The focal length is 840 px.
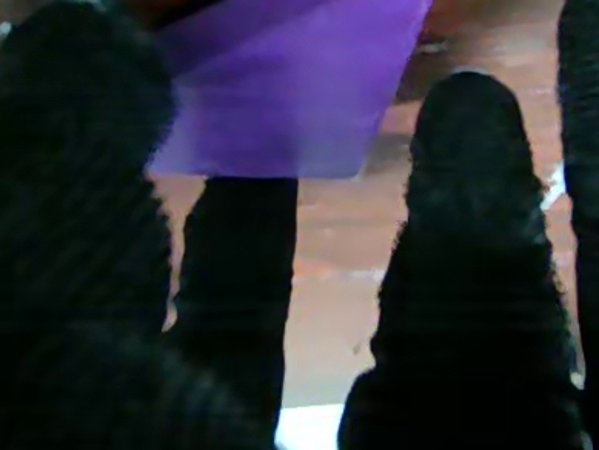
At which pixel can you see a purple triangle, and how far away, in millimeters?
(302, 57), 111 millimeters

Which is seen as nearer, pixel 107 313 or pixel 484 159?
pixel 107 313

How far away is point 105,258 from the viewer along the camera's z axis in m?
0.08

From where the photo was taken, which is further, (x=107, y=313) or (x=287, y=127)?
(x=287, y=127)

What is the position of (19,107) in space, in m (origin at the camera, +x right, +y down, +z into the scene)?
(-0.029, -0.013, 0.088)

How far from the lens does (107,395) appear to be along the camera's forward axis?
66 mm

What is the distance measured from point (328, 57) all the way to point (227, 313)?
0.04m

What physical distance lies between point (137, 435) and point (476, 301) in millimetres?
64

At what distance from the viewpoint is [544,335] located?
0.379ft

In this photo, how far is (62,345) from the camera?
6.9 cm

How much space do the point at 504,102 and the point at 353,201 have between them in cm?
7.3

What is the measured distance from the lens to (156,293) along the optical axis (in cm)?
8.3

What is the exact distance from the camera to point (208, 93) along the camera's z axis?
0.382 feet

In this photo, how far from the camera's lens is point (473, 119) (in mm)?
120

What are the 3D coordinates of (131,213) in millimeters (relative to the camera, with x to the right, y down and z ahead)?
(-17, -1, 84)

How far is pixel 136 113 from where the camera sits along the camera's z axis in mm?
93
